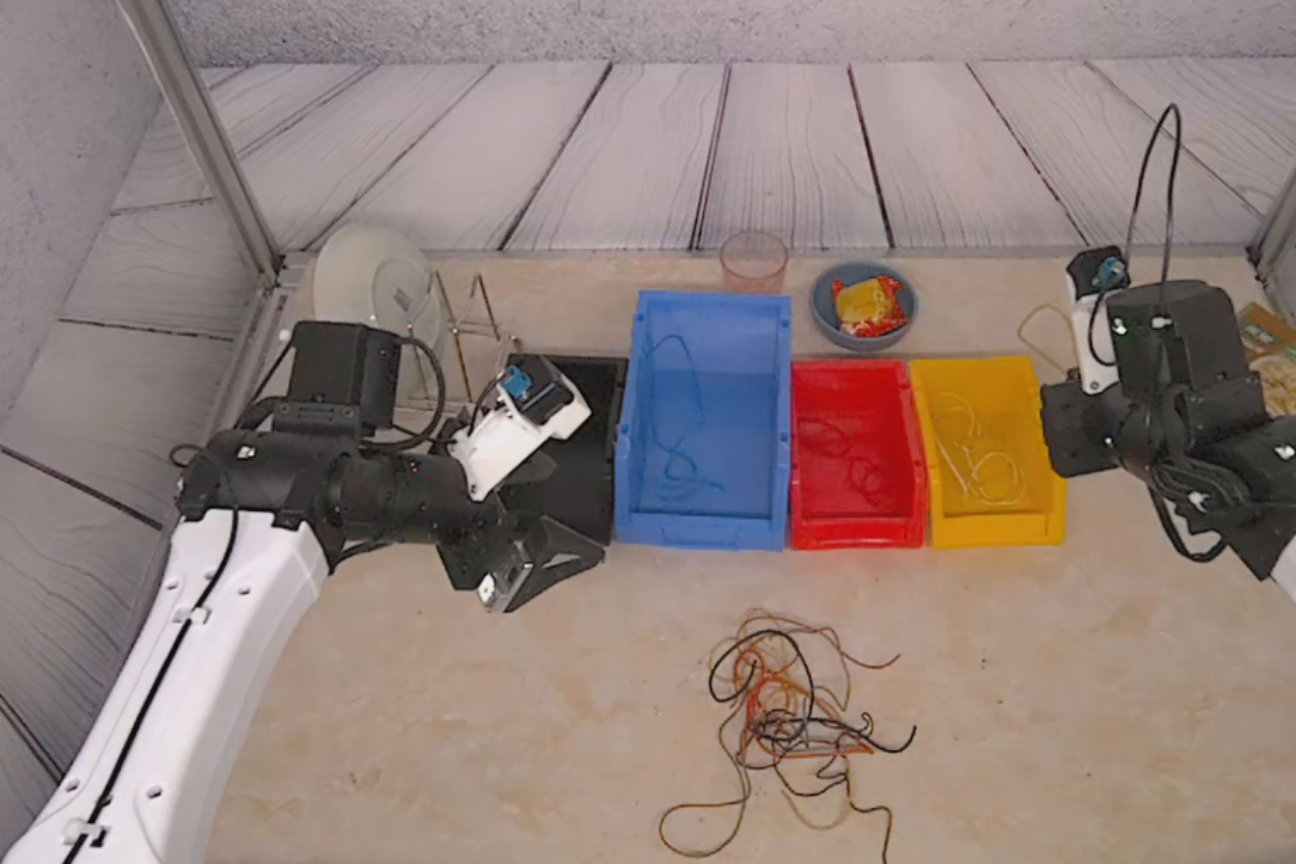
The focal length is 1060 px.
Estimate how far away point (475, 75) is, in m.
1.093
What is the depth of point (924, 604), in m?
0.951
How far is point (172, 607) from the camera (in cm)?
48.3
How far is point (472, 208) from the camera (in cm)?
122.6
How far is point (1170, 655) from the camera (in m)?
0.924
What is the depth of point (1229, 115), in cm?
113.2
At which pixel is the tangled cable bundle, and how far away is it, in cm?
(780, 683), 88.2 cm
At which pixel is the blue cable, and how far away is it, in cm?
(696, 381), 110.9 cm
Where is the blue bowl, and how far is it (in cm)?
(848, 273), 116.8 cm
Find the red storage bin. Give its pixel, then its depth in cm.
(855, 488), 103.1 cm
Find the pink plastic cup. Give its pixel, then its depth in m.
(759, 264), 1.153 m
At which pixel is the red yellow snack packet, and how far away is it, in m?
(873, 308), 1.136 m
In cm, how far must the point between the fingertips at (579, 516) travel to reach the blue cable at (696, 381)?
37.3
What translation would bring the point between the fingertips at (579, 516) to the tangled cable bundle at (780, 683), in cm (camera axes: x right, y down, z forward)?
15.1, 16.1, 12.9
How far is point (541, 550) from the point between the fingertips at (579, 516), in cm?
9.8
